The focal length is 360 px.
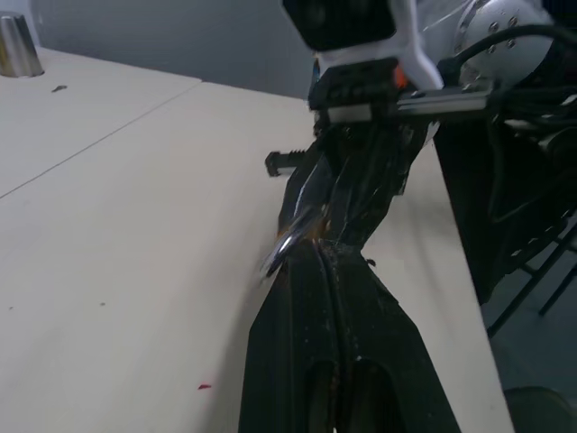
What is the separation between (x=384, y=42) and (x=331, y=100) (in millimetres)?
33

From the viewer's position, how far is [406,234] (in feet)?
0.95

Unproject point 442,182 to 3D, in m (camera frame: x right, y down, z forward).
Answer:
(0.165, -0.039, 0.380)

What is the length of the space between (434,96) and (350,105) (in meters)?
0.03

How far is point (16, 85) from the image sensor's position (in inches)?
18.25

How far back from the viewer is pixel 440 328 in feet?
0.72

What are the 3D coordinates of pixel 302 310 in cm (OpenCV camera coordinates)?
(0.3, 1.7, 6.5)

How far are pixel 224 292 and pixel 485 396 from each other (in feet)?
0.52

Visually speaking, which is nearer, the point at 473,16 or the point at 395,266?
the point at 473,16

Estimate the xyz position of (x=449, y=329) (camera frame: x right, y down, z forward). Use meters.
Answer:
(0.100, 0.069, 0.219)

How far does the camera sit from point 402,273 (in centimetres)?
25.3

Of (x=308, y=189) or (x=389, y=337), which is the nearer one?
(x=389, y=337)

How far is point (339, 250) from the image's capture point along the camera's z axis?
84 millimetres

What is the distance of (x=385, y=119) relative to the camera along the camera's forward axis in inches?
5.50

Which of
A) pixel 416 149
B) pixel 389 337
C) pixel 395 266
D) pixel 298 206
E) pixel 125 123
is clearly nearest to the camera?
pixel 389 337

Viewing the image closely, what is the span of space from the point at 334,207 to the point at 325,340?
0.06 m

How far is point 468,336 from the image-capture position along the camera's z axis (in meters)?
0.22

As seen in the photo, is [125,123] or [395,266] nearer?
[395,266]

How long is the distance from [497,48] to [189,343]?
250 millimetres

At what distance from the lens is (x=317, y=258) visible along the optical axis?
0.264ft

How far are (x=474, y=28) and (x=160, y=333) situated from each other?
0.25 meters

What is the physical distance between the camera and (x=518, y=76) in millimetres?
223

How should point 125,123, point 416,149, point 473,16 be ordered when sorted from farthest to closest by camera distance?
point 125,123 > point 473,16 > point 416,149
